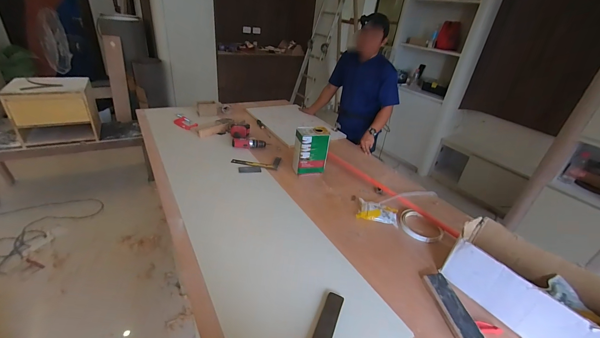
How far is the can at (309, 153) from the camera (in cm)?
138.8
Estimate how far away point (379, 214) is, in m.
1.15
